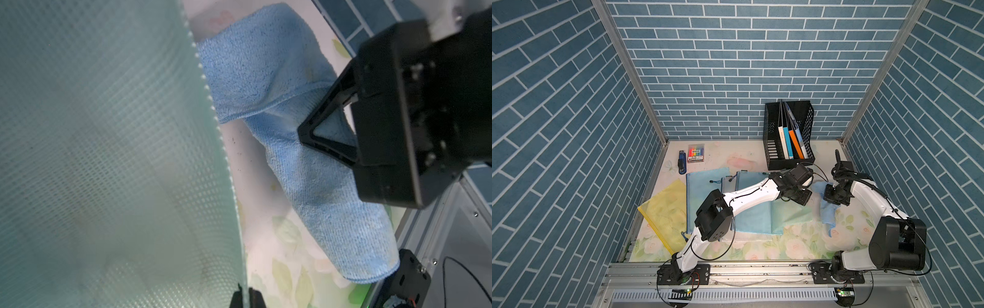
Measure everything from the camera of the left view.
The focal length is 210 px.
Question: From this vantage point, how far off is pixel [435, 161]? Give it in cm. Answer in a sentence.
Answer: The distance from the camera to pixel [435, 161] is 7.8 cm.

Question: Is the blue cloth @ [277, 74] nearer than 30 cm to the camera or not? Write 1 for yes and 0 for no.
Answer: 1

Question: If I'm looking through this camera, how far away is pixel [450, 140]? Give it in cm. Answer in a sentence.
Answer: Relative to the camera, pixel [450, 140] sits at a depth of 8.0 cm.

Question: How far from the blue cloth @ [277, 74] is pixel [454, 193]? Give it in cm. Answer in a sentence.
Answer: A string stretched from pixel [454, 193] to the blue cloth @ [277, 74] would measure 45.4 cm.

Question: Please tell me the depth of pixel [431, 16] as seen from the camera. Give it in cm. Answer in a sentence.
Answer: The distance between the lens and pixel [431, 16] is 7.9 cm.

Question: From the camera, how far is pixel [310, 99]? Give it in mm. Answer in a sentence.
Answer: The distance between the lens and pixel [310, 99] is 161 mm.

